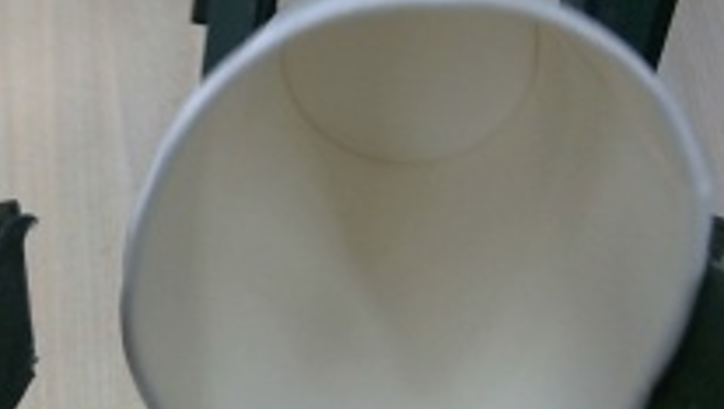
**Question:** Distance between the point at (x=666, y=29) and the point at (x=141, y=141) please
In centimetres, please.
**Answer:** 14.5 cm

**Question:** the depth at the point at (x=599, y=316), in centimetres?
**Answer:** 8.9 cm

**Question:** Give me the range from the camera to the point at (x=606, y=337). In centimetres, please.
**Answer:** 8.8 cm

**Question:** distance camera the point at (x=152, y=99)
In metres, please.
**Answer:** 0.223 m

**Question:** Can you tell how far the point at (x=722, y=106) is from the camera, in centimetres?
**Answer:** 21.1 cm

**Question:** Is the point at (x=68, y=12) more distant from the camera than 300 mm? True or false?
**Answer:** false

